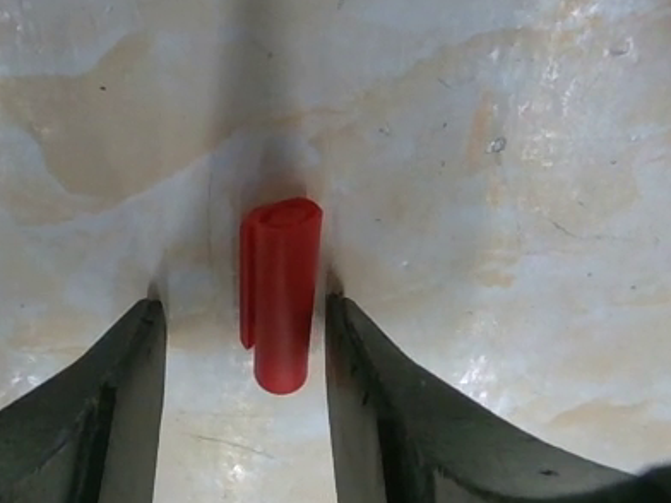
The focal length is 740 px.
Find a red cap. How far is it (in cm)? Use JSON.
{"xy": [279, 298], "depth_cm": 14.0}
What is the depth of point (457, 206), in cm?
13.6
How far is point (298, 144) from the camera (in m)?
0.13
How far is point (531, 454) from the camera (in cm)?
8.6
